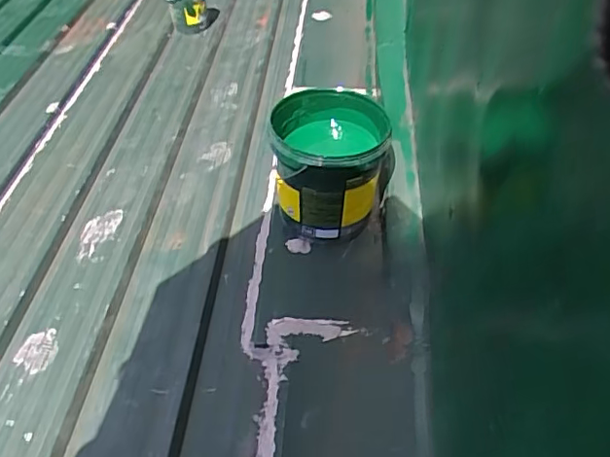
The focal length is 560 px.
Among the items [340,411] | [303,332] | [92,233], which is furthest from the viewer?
[92,233]

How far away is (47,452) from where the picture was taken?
1.21 m

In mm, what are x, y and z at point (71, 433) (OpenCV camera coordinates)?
(-522, 458, 1248)

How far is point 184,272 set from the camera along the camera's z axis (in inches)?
62.03

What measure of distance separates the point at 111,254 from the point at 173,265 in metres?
0.22

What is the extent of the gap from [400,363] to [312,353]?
0.21m

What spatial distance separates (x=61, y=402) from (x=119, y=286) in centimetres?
34.8

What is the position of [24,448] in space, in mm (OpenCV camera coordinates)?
(-618, 486, 1231)

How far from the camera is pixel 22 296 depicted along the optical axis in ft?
5.02

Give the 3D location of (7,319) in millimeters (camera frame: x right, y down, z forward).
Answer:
(-786, 240, 1477)

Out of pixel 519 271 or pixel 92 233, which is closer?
pixel 519 271

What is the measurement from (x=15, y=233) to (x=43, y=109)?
73.8 centimetres

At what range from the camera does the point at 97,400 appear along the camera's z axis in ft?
4.31

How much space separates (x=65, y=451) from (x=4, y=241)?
808mm

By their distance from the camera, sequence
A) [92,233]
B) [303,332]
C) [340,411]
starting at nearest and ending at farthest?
[340,411]
[303,332]
[92,233]

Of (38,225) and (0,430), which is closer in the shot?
(0,430)

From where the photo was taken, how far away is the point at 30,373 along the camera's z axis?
4.498 ft

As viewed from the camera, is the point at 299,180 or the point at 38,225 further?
the point at 38,225

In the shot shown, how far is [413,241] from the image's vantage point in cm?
140.1

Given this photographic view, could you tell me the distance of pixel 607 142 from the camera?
1121 mm

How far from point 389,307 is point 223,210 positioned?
0.63 meters

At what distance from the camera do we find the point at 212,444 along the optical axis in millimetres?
1193

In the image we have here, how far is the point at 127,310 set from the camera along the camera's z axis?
1.50m
